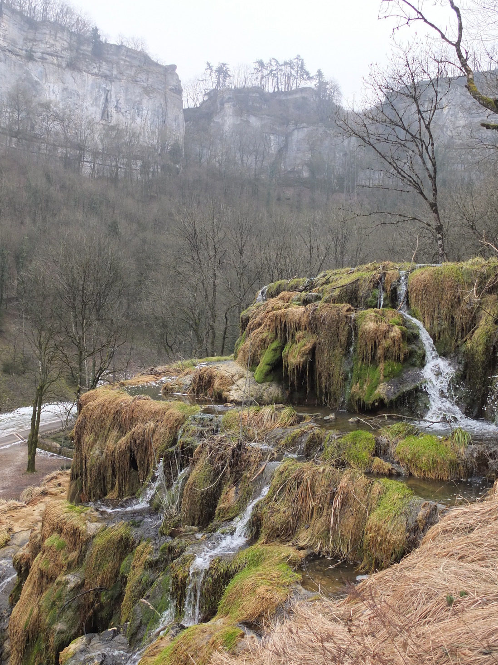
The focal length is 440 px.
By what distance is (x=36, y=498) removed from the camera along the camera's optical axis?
36.1ft

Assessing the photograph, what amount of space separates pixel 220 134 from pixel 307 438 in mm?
72089

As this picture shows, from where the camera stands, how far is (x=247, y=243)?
989 inches

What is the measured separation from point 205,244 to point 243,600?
70.8 feet

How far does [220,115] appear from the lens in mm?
73727

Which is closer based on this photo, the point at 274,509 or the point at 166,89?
the point at 274,509

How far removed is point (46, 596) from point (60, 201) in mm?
40102

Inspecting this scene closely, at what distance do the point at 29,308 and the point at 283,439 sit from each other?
28.6 meters

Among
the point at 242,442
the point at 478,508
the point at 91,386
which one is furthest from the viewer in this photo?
the point at 91,386

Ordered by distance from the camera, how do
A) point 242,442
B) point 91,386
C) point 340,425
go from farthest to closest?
point 91,386 > point 340,425 > point 242,442

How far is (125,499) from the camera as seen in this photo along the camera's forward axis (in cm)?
679

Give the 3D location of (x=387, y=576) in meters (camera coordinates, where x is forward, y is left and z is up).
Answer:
(2.90, -0.93, -1.64)

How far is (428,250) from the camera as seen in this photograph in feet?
63.9

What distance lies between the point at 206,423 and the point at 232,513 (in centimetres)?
190

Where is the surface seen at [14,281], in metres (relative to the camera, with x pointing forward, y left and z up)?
(32.43, 17.48, 3.77)

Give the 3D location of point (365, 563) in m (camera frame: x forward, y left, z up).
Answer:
(3.74, -1.00, -1.99)

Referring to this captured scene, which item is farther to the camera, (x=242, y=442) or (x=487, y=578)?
(x=242, y=442)

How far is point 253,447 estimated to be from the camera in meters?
5.63

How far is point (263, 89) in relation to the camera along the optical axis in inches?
3061

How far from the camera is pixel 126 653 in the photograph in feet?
13.4

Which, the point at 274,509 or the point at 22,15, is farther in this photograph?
the point at 22,15

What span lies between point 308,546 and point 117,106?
75712 millimetres

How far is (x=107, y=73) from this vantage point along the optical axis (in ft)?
220
